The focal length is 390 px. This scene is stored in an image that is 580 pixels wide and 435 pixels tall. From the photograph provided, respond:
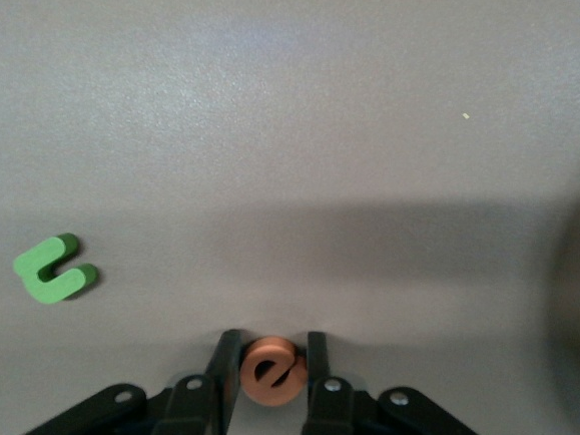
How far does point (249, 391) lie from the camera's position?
0.149 meters

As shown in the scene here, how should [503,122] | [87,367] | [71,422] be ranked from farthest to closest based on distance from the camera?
1. [87,367]
2. [503,122]
3. [71,422]

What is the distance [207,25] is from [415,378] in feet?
0.526

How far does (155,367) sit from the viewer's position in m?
0.164

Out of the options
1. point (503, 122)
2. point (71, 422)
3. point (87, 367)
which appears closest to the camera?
point (71, 422)

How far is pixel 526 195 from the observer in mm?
143

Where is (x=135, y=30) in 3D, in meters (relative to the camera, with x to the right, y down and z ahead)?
(-0.059, -0.071, 0.148)

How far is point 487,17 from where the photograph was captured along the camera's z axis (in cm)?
13.7

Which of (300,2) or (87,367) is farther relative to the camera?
(87,367)

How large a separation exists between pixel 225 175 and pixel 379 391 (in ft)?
0.351

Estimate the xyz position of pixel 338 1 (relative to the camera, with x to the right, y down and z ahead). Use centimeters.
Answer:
(1.8, -7.9, 14.1)

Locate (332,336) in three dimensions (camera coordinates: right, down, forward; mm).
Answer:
(17, 48, 156)

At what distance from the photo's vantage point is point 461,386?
0.506 ft

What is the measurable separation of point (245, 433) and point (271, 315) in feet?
0.177

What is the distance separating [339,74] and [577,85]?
8.7cm

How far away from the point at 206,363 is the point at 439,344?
0.312 ft

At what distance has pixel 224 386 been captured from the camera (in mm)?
130

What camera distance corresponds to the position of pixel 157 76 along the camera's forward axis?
15.0 cm

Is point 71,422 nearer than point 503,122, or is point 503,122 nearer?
point 71,422

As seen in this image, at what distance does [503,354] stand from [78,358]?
176 mm

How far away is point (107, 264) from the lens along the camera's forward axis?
161mm

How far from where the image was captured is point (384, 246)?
0.492ft
